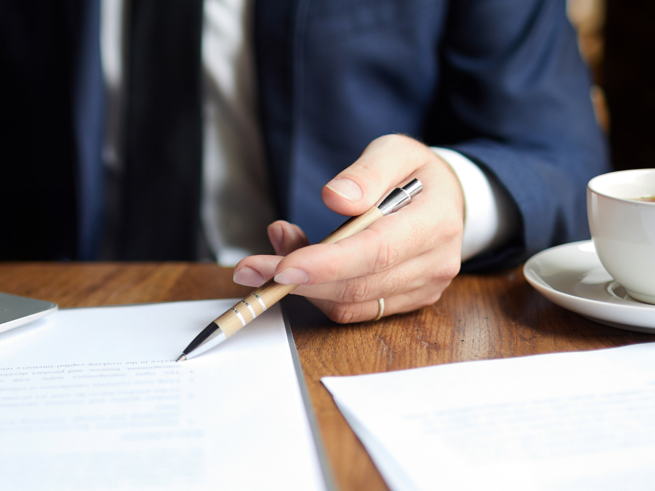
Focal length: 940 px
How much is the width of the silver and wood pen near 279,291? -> Best guess: 1.0cm.
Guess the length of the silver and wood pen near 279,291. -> My estimate is 13.4cm.
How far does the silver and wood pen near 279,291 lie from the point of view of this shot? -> Around 42.2cm.
